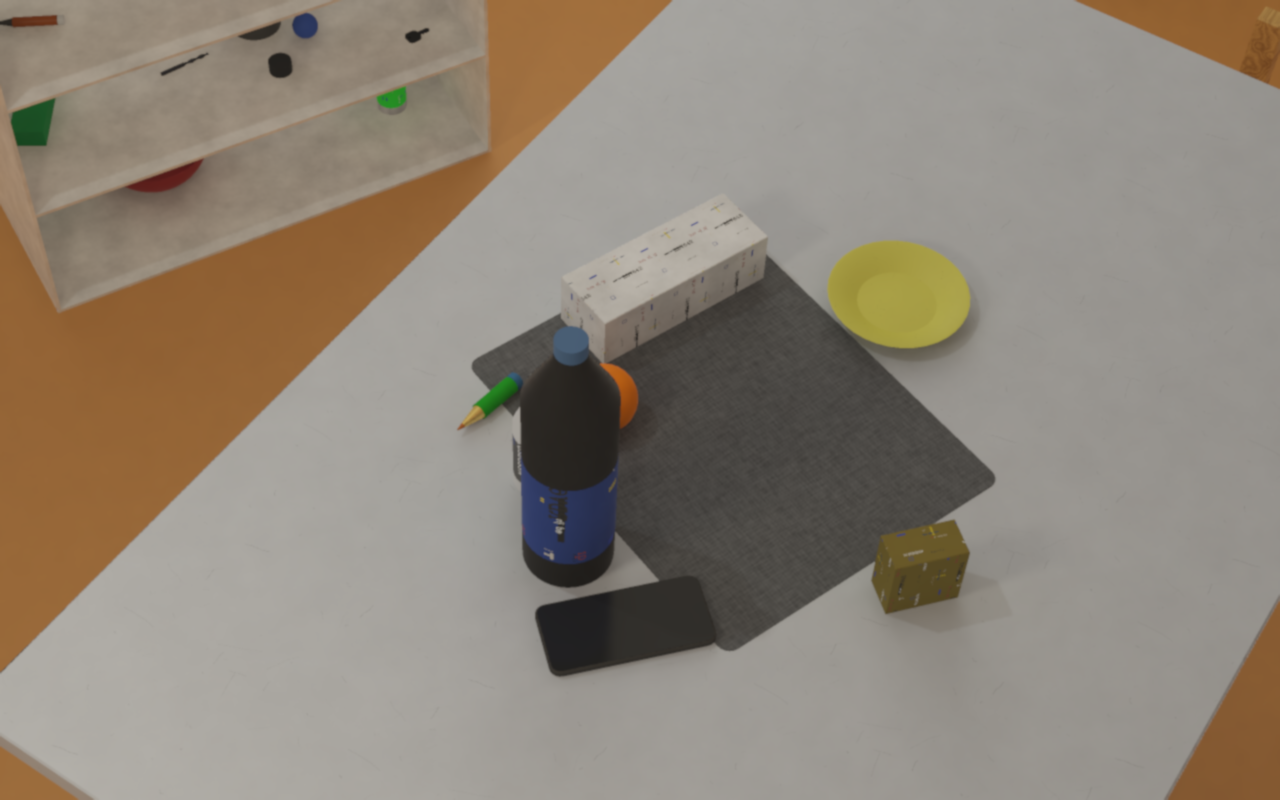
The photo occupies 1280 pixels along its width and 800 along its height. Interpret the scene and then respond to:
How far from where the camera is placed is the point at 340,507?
6.750 ft

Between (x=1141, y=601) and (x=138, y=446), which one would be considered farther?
(x=138, y=446)

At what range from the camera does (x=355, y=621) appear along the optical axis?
1978mm

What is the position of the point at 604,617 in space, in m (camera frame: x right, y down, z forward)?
(-0.033, 0.202, 1.980)

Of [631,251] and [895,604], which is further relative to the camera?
[631,251]

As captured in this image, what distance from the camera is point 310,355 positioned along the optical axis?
3.182 meters

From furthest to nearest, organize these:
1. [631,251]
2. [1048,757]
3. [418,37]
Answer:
[418,37]
[631,251]
[1048,757]

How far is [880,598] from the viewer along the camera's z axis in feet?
6.584

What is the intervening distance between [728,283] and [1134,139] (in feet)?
1.747

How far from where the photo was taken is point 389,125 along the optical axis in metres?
3.482

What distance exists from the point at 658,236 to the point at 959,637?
526 millimetres

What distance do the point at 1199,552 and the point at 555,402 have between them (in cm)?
67.5

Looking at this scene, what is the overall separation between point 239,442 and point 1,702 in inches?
13.65

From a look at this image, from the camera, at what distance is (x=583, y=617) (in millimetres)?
1979

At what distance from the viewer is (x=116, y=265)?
327.2 cm

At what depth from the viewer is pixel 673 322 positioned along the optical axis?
2207 millimetres

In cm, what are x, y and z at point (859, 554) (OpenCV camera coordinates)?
(21.0, 14.8, 204.4)
